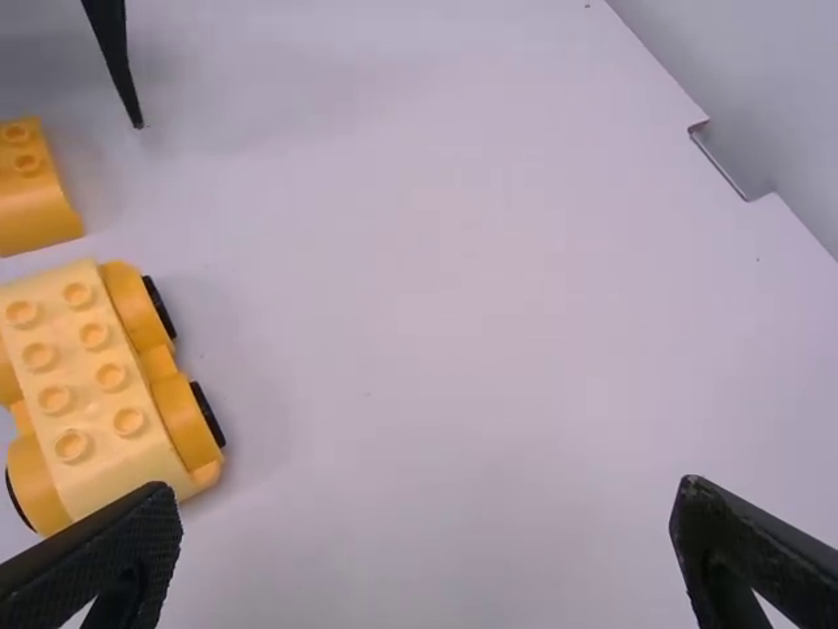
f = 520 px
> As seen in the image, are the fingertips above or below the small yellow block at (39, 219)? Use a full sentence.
In the image, the fingertips are below the small yellow block at (39, 219).
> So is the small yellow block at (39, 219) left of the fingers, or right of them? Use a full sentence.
To reach the small yellow block at (39, 219), the hand has to go left.
